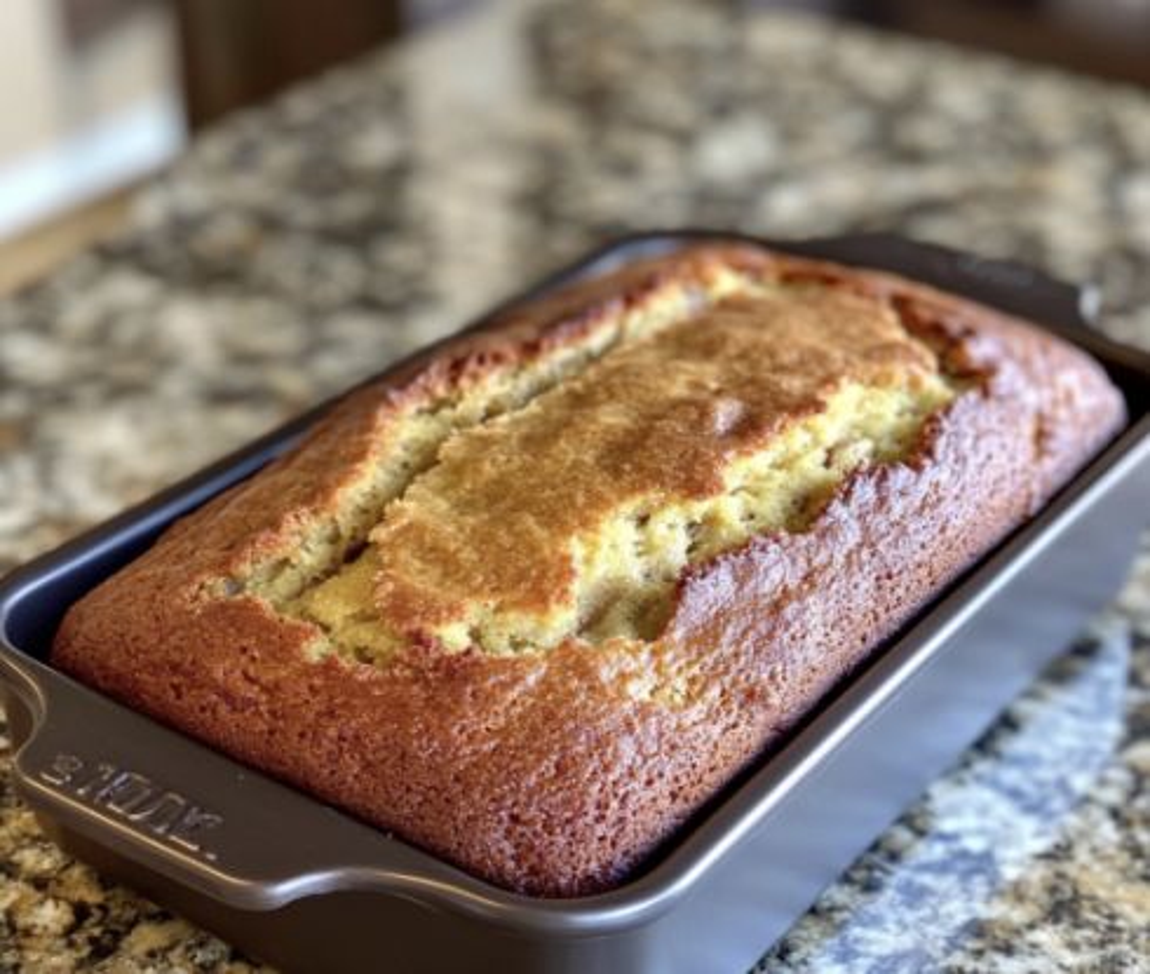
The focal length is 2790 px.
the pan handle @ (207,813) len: 8.7 centimeters
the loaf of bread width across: 10.1 centimeters
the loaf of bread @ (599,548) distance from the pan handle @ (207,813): 9.0 centimeters
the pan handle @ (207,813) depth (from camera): 48.5 centimeters
